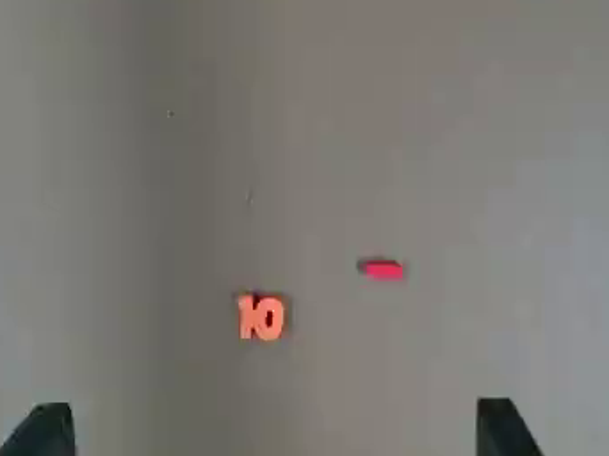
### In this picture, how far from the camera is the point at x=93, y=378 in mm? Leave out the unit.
626

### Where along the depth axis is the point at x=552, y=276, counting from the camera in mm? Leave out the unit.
622

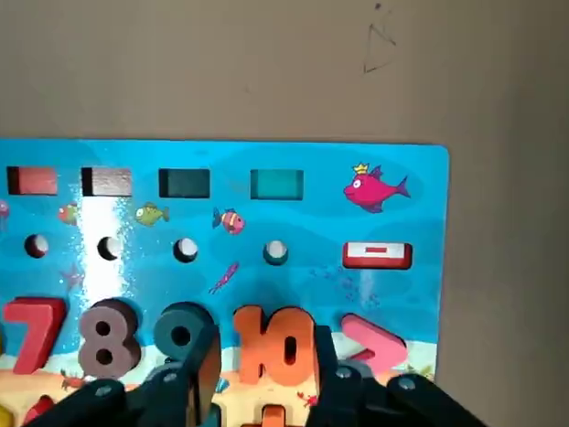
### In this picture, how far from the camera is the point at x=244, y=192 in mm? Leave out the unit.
173

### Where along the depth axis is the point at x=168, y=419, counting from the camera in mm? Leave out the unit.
81

